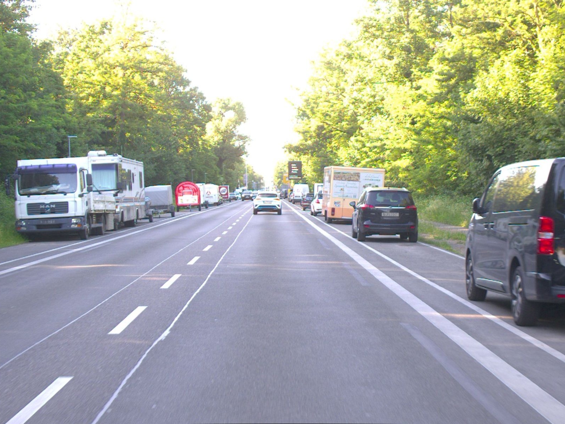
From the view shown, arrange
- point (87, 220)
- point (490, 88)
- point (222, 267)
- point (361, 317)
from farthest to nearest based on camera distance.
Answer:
point (490, 88) > point (87, 220) > point (222, 267) > point (361, 317)

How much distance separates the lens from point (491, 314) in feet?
49.7

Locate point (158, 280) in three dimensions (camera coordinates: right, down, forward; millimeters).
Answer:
(-2048, 1128, 19960)

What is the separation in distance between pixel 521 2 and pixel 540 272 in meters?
44.0

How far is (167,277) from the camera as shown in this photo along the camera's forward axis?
20.9m

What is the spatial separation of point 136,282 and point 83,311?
488 cm

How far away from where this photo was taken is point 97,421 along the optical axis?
803cm

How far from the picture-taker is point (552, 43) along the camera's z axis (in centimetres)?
5082

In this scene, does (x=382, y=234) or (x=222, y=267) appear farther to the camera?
(x=382, y=234)

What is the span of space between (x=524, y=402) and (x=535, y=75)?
40.6m

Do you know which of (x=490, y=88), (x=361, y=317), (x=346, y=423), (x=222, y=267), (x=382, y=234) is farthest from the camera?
(x=490, y=88)

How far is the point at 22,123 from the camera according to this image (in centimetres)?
5979

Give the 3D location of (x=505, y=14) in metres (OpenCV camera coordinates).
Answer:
(9.98, -8.78, 54.01)

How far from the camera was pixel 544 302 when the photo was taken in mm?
12894

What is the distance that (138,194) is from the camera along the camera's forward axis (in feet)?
175

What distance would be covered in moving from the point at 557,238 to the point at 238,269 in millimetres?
11031

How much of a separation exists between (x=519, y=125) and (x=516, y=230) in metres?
33.3

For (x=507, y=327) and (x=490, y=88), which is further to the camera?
(x=490, y=88)

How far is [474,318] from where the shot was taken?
1470 centimetres

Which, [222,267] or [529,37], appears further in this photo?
[529,37]

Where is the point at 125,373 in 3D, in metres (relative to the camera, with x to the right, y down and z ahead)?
(-1.31, 1.33, 10.07)

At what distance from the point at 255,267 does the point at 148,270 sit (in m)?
2.15

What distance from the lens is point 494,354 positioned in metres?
11.5
